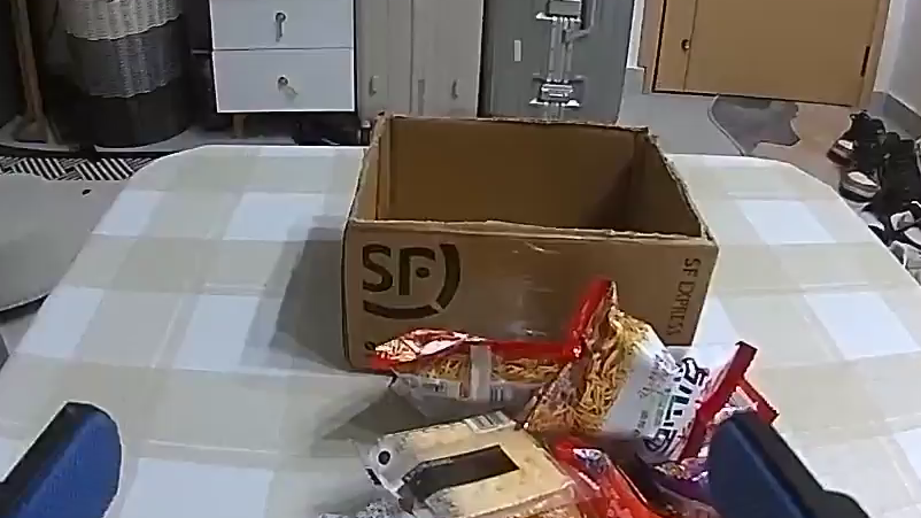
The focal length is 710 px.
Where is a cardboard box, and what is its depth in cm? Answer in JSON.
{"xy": [479, 250], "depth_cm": 39.1}
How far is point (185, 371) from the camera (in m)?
0.437
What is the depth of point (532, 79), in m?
1.902
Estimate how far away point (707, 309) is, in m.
0.510
